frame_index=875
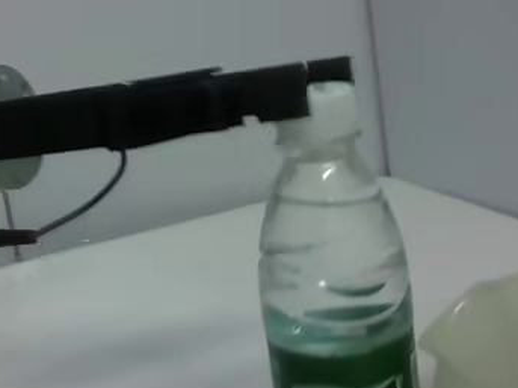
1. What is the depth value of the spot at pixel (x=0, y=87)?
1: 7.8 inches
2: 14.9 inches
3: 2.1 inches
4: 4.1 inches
2
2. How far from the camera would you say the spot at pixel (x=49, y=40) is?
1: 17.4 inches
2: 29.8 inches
2
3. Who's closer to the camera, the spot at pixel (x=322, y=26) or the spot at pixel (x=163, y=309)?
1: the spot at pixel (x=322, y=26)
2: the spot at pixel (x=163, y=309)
2
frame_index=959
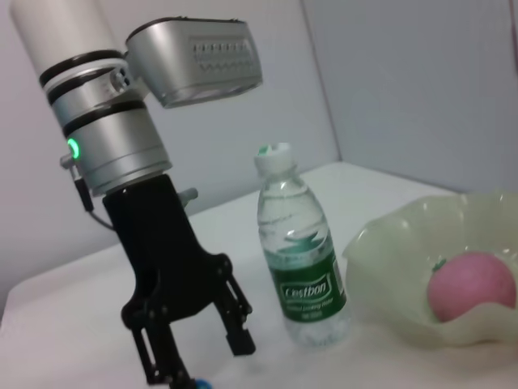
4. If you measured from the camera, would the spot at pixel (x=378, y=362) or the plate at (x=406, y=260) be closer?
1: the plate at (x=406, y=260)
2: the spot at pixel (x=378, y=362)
2
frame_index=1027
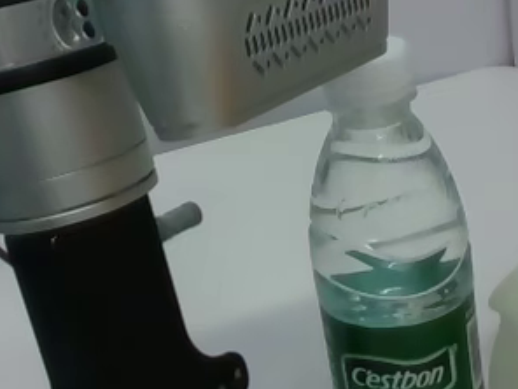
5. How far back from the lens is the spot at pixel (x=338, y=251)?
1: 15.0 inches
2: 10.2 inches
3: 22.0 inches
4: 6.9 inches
1
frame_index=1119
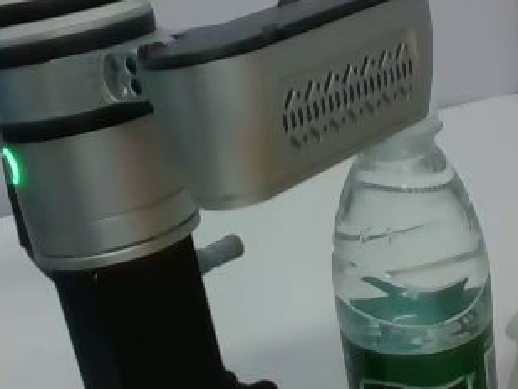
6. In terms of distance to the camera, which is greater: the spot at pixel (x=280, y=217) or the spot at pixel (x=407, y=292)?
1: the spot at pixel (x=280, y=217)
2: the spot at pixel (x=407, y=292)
1
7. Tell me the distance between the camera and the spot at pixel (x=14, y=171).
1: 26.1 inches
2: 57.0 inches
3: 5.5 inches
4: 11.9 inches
4
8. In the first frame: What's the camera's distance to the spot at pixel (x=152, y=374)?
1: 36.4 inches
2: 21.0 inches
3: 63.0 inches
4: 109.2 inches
2
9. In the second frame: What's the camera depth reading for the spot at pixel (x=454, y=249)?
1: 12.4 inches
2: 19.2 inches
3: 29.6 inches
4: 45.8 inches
2
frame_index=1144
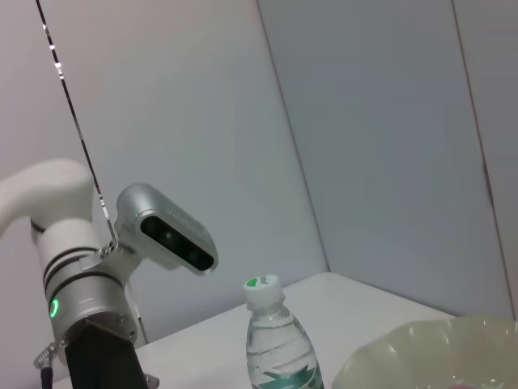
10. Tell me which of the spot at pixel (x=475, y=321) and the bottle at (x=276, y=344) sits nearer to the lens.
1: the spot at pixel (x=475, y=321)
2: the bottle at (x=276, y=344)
2
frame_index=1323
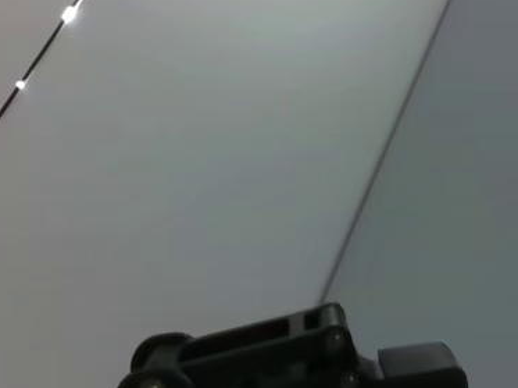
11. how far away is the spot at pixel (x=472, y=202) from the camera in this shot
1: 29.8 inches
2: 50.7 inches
1
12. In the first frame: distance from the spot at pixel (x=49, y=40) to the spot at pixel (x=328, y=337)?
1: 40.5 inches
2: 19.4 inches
2
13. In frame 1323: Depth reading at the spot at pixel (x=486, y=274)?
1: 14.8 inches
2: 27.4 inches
2
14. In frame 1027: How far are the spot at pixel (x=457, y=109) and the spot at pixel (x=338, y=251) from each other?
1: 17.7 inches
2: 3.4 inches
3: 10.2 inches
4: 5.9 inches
1
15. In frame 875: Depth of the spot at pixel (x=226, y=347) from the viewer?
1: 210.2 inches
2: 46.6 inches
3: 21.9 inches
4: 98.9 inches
3
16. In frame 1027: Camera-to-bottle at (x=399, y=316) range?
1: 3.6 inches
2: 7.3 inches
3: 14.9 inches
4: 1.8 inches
3
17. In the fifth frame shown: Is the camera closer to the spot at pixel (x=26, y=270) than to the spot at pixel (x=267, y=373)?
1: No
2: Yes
1
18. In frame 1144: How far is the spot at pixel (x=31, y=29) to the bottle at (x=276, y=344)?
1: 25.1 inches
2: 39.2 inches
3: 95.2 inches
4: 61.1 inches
1
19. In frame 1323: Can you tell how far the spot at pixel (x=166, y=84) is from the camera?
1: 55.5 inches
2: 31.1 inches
2
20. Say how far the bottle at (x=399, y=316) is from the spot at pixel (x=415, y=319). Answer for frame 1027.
0.2 inches
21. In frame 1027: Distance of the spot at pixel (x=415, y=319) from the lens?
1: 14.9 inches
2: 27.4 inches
1
